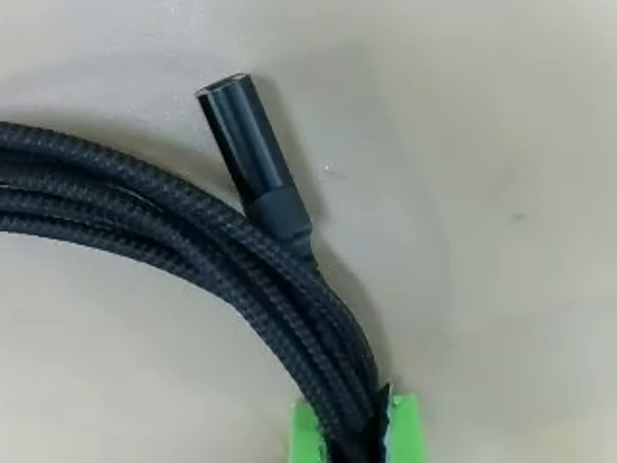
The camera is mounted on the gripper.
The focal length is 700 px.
<question>What's the distance from my viewpoint to the surface at (276, 344) in millimeters? Roughly is fine. Just the number.</question>
<answer>138</answer>
<question>From where the camera sits, does the surface at (463, 365) lie nearer than the surface at (241, 6)? True or false?</question>
<answer>False</answer>
<question>What's the depth of the surface at (299, 296) in this frame in millimeters? Roughly is fine. Just the number.</question>
<answer>138</answer>
